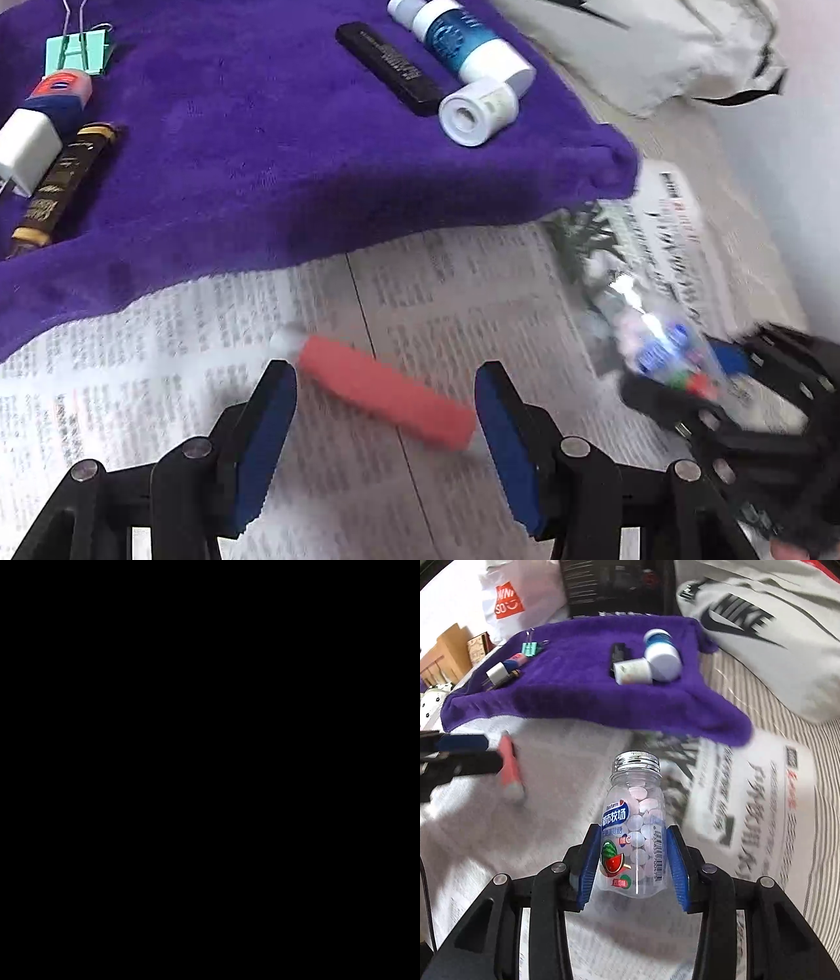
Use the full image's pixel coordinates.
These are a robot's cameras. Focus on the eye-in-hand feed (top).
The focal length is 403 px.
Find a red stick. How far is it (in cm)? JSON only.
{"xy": [386, 393], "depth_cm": 12.9}
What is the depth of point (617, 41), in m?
0.24
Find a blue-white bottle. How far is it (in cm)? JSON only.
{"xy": [459, 36], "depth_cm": 20.0}
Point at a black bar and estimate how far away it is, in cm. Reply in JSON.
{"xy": [389, 68], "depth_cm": 19.7}
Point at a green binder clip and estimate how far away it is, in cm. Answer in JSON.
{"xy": [79, 52], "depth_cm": 14.6}
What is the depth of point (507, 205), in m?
0.18
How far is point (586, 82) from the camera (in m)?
0.29
